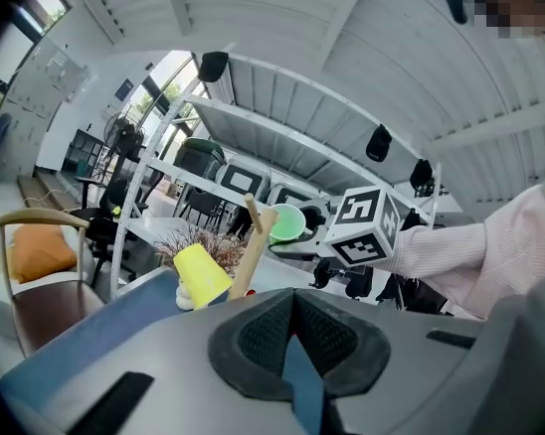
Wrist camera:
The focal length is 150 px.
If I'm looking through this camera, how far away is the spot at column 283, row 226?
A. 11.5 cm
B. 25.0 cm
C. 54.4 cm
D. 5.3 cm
B
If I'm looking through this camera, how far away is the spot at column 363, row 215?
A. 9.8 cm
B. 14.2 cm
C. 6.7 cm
B
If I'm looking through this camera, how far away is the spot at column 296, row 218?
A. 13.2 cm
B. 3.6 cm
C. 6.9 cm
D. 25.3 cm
D
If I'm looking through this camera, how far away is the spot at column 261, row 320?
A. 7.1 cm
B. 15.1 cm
A
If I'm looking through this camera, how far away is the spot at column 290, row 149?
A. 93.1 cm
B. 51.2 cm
A
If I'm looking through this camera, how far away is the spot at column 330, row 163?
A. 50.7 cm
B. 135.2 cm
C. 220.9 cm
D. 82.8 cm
D
